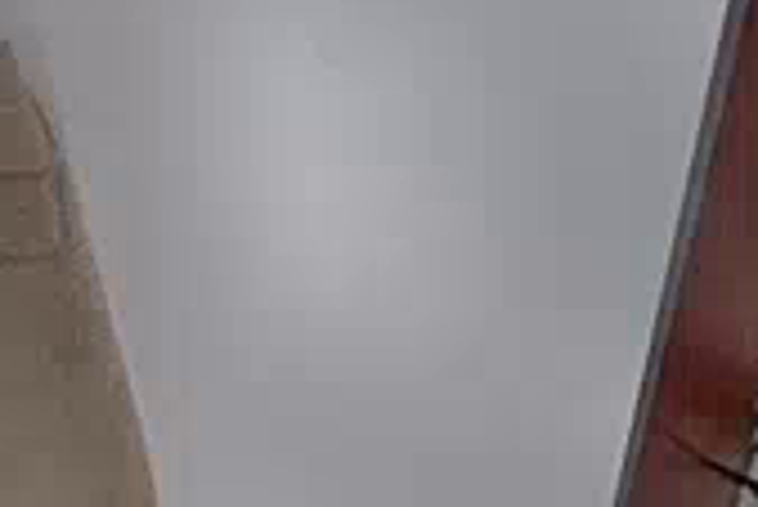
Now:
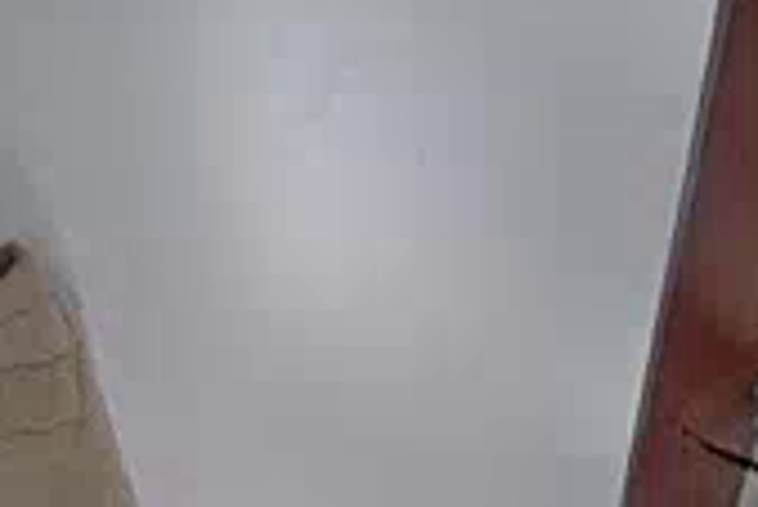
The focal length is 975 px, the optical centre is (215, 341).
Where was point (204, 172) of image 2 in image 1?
[215, 109]
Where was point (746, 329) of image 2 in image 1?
[746, 350]
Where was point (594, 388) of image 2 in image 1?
[592, 367]
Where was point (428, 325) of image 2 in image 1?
[430, 287]
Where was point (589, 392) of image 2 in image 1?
[587, 372]
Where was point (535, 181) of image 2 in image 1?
[542, 149]
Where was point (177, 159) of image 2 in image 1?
[190, 93]
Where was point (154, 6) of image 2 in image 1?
out of view
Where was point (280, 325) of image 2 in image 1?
[284, 273]
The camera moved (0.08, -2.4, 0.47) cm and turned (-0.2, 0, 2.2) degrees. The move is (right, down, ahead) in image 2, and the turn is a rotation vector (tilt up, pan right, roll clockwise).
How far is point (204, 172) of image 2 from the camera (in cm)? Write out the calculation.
Match in image 1: (215, 109)
Lens distortion: small
With the camera's turn undone = (215, 109) rotated by (0.2, 0, -2.2) degrees = (206, 106)
Disparity in y = 106 − 172 = -66 px
Pixels from centre = 106 − 341 = -235 px
Depth = (focal length × move down − pixels from centre × move ahead) ÷ disparity = (975 × (-2.4) − (-235) × 0.47) ÷ (-66) = (-2340 − (-110.45)) ÷ (-66) = -2229.55 ÷ (-66) = 33.8 cm
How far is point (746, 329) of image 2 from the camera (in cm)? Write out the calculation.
Match in image 1: (746, 350)
Lens distortion: small
With the camera's turn undone = (746, 350) rotated by (0.2, 0, -2.2) degrees = (746, 326)
Disparity in y = 326 − 329 = -3 px, too small to triangulate
Depth ≈ 298.7 cm
